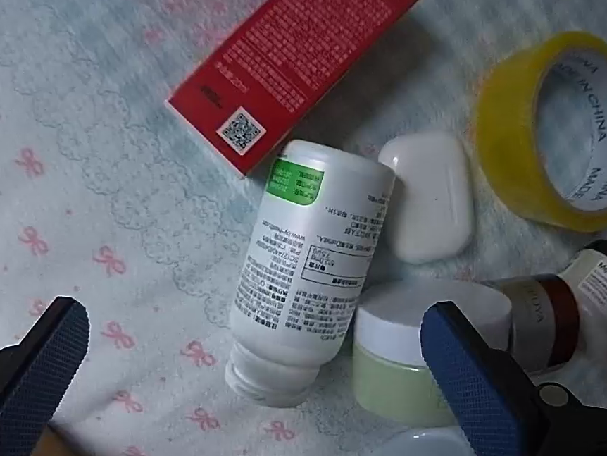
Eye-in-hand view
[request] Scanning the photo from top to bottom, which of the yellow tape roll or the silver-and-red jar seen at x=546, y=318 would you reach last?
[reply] the silver-and-red jar
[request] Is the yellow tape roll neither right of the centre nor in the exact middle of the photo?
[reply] no
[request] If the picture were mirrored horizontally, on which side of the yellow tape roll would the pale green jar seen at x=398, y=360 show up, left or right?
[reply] right
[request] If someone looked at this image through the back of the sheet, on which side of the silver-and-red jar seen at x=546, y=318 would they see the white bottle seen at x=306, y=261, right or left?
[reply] right
